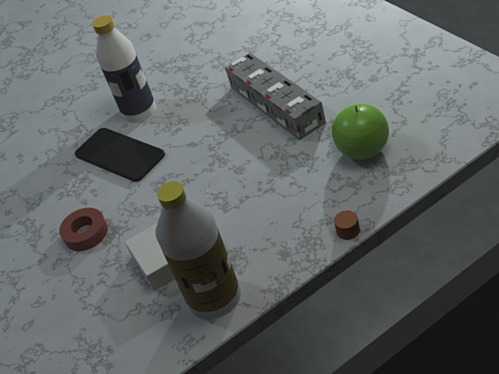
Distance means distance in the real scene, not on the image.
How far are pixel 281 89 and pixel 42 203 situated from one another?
1.282 ft

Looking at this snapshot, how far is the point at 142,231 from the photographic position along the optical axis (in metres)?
1.130

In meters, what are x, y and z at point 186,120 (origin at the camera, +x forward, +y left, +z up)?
(1.279, 0.097, 0.103)

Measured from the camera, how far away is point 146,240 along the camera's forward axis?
1069mm

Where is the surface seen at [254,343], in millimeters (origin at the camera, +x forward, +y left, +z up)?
(2094, -13, -397)

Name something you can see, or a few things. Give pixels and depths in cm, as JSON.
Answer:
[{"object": "cap", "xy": [347, 224], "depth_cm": 102.4}, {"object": "bottle", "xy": [196, 254], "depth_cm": 91.5}]

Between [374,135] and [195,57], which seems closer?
[374,135]

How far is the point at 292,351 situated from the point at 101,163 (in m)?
0.983

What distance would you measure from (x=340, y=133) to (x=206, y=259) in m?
0.284

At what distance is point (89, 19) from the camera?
1.562 metres

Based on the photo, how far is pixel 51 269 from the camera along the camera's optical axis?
1.117m

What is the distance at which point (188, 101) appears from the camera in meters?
1.312

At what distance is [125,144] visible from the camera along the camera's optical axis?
1.257 meters

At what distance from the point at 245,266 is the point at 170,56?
508 mm

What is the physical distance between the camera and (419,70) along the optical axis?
1.238m

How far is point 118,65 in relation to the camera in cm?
122.6

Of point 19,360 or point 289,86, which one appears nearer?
point 19,360

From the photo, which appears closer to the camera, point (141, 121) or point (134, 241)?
point (134, 241)
